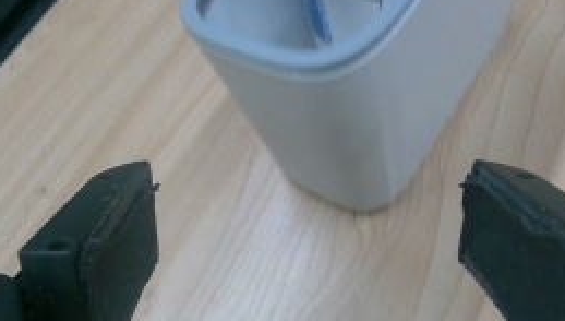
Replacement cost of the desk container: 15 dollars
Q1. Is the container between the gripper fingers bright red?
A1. No, it's pale grey-blue.

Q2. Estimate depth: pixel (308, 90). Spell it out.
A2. fourteen centimetres

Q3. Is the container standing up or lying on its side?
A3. Standing upright.

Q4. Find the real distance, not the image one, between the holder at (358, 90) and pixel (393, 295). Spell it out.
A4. eleven centimetres

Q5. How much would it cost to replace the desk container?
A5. 15 dollars

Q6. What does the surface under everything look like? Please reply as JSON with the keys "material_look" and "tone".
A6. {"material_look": "wood grain", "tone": "light"}

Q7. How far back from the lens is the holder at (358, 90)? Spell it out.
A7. fourteen centimetres

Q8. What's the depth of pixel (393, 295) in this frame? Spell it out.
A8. twenty-one centimetres

